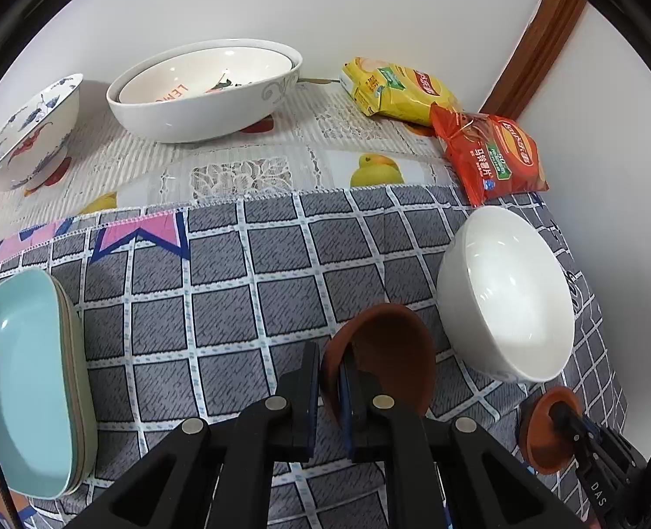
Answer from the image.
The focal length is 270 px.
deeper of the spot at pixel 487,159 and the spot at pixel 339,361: spot at pixel 487,159
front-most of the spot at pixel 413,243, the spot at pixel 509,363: spot at pixel 509,363
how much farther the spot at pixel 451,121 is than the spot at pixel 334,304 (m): 0.069
